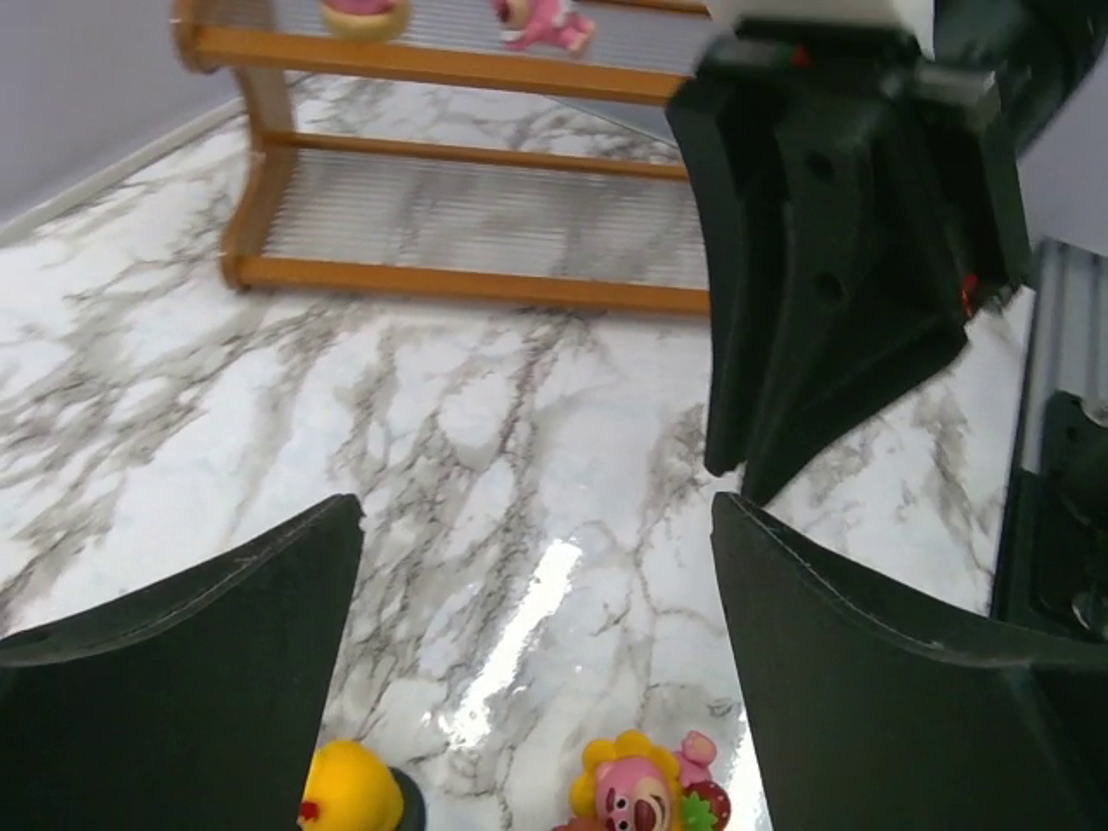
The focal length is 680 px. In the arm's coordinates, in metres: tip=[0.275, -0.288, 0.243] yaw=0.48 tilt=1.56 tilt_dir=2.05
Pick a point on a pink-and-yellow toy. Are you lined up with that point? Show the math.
Pink-and-yellow toy: at (636, 786)
Spot straight below the gripper: (501, 760)
Offset right in the image ≈ 0.057 m
Offset up in the image ≈ -0.017 m
Image right, in the arm's axes = (cos(yaw), sin(yaw)) = (cos(0.48), sin(0.48)) = (0.887, 0.462)
Image up, in the arm's axes = (-sin(yaw), cos(yaw)) = (-0.462, 0.887)
Move = offset right * image right + offset up * image up = 0.057 * (0.887, 0.462) + (-0.017) * (-0.462, 0.887) = (0.058, 0.011) m
Goal = tip + move = (0.275, -0.288) + (0.058, 0.011) = (0.333, -0.277) m
Length of the move = sqrt(0.058^2 + 0.011^2) = 0.059 m
Lined up (within 0.02 m)? 0.059 >= 0.02, so no
